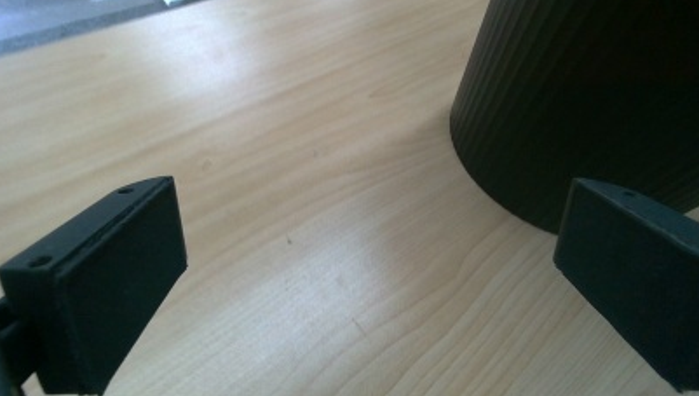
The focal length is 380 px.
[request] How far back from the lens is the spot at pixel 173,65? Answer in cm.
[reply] approx. 34.1 cm
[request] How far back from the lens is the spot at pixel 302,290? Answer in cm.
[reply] approx. 23.8 cm
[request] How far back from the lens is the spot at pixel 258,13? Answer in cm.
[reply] approx. 39.9 cm
